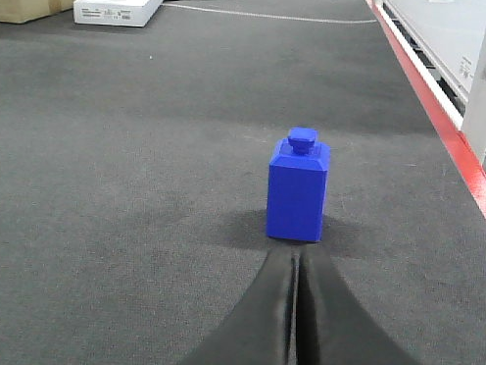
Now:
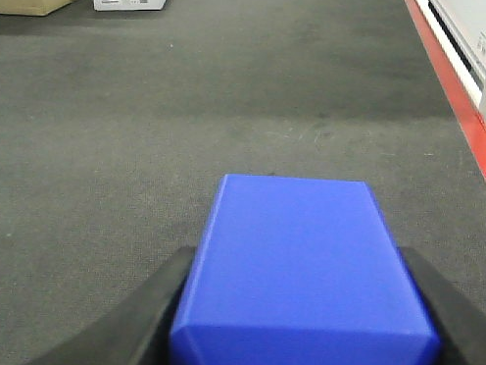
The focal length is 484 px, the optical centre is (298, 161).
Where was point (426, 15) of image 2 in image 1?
[407, 50]
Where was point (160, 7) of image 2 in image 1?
[142, 24]
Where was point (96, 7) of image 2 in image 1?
[76, 19]
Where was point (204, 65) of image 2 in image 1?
[183, 75]
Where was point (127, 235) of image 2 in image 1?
[83, 223]
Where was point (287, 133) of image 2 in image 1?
[266, 139]
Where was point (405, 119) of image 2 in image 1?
[387, 133]
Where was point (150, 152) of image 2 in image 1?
[118, 147]
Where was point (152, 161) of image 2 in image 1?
[119, 155]
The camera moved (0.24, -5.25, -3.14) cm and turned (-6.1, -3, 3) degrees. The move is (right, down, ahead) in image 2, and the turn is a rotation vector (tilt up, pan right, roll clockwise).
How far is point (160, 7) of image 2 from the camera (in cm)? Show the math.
Same point in image 1: (142, 24)
Lens distortion: small
Corrected for the turn = (142, 24) rotated by (6.1, 3, -3) degrees = (156, -23)
Parallax in y = -23 - 7 = -30 px
Pixels from centre = -23 - 161 = -184 px
Depth = (focal length × move down - pixels from centre × move ahead) / parallax = (484 × (-5.25) - (-184) × (-3.14)) / (-30) = (-2541 - 577.76) / (-30) = -3118.76 / (-30) = 104.0 cm
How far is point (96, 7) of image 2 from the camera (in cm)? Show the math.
Same point in image 1: (76, 19)
Lens distortion: small
Corrected for the turn = (76, 19) rotated by (6.1, 3, -3) degrees = (90, -23)
Parallax in y = -23 - 7 = -30 px
Pixels from centre = -23 - 161 = -184 px
Depth = (focal length × move down - pixels from centre × move ahead) / parallax = (484 × (-5.25) - (-184) × (-3.14)) / (-30) = (-2541 - 577.76) / (-30) = -3118.76 / (-30) = 104.0 cm
